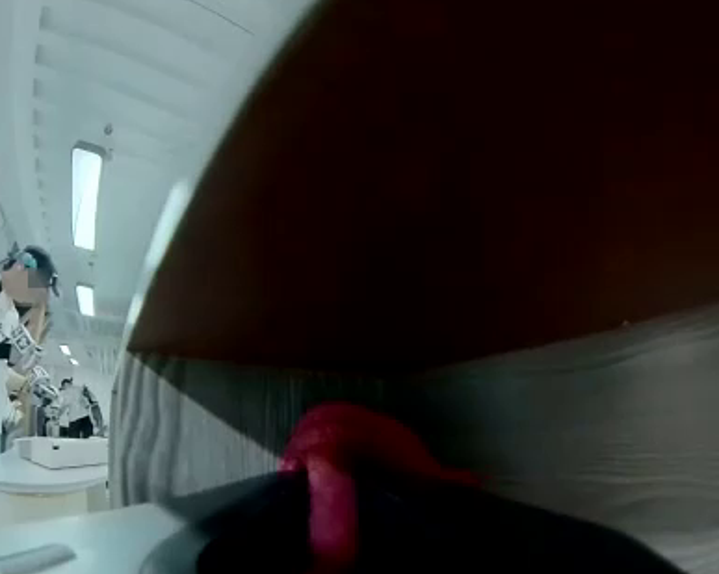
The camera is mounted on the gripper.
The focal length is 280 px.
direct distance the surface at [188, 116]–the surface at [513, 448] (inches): 85
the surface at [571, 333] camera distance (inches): 4
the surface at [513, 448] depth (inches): 4
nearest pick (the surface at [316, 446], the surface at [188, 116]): surface at [316, 446]
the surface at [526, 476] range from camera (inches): 4
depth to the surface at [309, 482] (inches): 3
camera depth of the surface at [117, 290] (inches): 121
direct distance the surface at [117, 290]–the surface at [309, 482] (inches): 173
